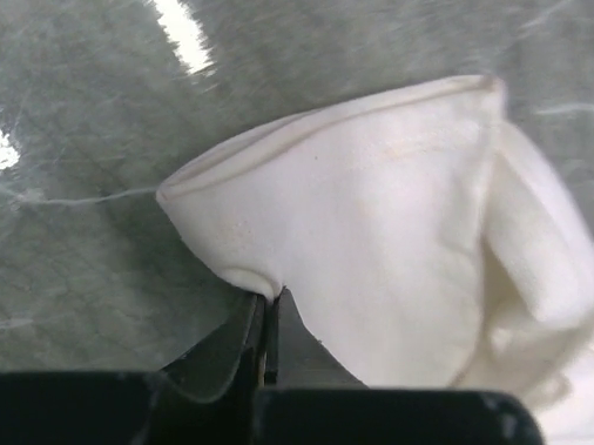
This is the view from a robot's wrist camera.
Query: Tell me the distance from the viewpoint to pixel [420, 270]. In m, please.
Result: 0.184 m.
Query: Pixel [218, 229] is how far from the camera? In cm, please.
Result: 14.9 cm.
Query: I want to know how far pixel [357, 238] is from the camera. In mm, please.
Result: 171 mm.
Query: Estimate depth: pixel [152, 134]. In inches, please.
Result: 5.5 in.
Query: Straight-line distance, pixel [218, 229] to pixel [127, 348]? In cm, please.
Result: 5.3 cm.
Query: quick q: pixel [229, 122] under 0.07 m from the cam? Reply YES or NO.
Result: NO.
